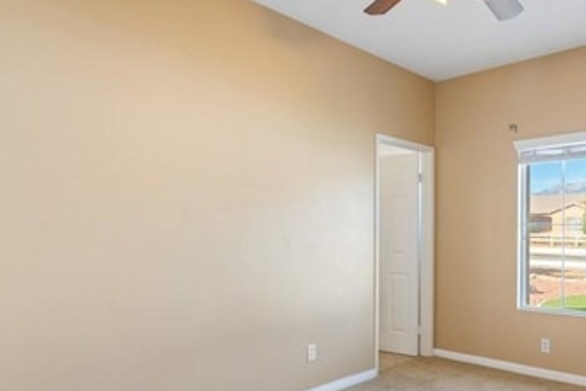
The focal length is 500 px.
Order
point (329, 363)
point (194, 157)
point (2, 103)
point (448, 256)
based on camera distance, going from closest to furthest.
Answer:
1. point (2, 103)
2. point (194, 157)
3. point (329, 363)
4. point (448, 256)

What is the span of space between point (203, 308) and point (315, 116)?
1.58 m

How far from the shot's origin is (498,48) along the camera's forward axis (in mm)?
3816

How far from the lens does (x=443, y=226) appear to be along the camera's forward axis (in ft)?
15.0

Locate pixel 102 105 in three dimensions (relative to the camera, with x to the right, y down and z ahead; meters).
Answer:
(-0.93, -0.45, 2.82)

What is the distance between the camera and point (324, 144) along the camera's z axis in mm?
3799

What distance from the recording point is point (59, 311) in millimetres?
2629

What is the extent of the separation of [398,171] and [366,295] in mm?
1494

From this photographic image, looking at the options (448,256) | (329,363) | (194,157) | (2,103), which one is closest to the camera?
(2,103)

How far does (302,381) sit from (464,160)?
7.99ft

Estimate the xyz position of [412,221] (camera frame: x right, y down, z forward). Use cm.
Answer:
(120, 26, 474)

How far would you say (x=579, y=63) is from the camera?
3624mm

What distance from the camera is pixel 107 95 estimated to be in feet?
9.31

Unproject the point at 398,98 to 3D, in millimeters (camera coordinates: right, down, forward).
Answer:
(975, -865, 4394)

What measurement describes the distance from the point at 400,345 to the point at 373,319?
3.22 feet

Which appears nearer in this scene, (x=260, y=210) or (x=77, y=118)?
(x=77, y=118)

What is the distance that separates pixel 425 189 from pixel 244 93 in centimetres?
215

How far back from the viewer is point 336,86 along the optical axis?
391 cm

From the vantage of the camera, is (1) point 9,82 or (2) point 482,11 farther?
(2) point 482,11

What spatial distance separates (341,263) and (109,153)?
1823mm

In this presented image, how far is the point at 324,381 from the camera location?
3.69 m

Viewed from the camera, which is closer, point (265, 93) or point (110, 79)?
point (110, 79)

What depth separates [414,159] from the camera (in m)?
4.79
